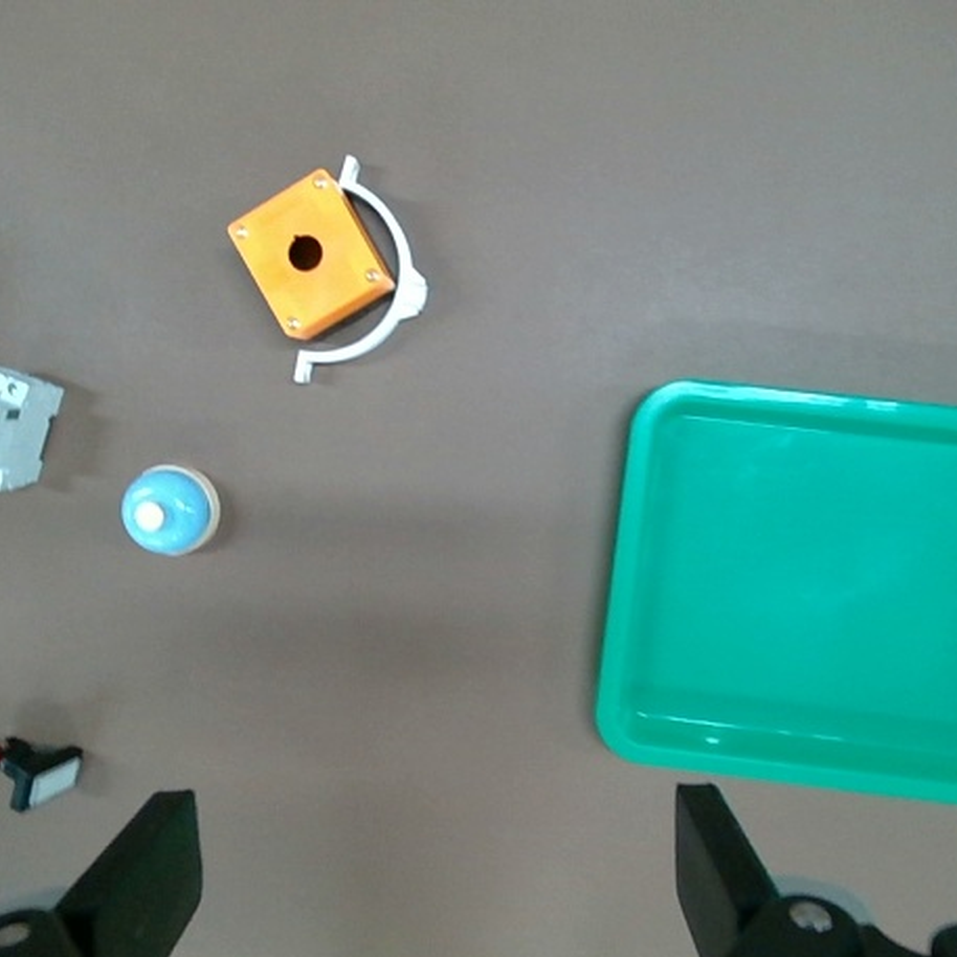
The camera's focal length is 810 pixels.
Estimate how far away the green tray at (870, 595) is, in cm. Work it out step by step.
True size: about 26.1 cm
Opposite edges: (850, 788), (897, 403)
Size in the image = sqrt((897 - 850)^2 + (788 - 403)^2) = 388 px
Distance from the camera = focal length * true size / size in the image = 810 * 26.1 / 388 = 54.5 cm
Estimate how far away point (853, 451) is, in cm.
54.7
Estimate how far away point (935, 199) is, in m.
0.52
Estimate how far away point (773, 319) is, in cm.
54.2
